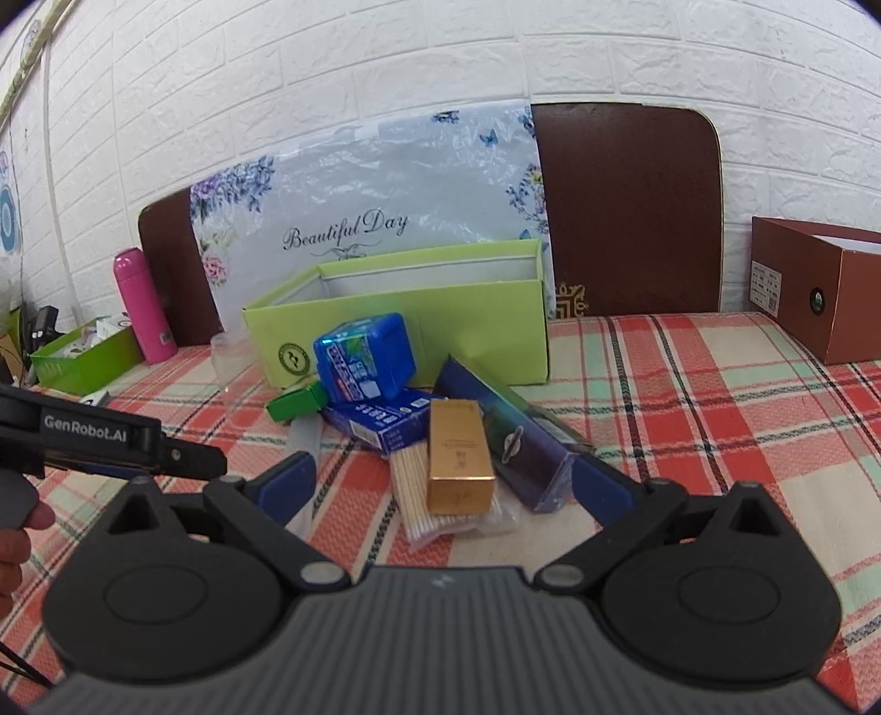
<question>Is the pink bottle supposed to come closer to the camera or go farther from the camera to get to the gold box near <460, 467>?</question>
<answer>Closer.</answer>
<question>Based on the photo, is the gold box near <460, 467> too wide to grip with fingers that open to 0.02 m? Yes or no?</question>
<answer>Yes.</answer>
<question>the spot where the plaid cloth near <705, 403> is: what camera-relative move (left/right, up/down, forward/back) gets the long purple-blue box near <545, 462> there? I need it in m.</question>
<answer>0.145 m right, 0.021 m up and 0.055 m forward.</answer>
<question>Compared to the gold box near <460, 467>, is the pink bottle more to the left or to the right in this photo?</question>
<answer>Left.</answer>
<question>Which direction in the image, down or up, should the long purple-blue box near <545, 462> be moved toward the pink bottle?</question>
<answer>Up.</answer>
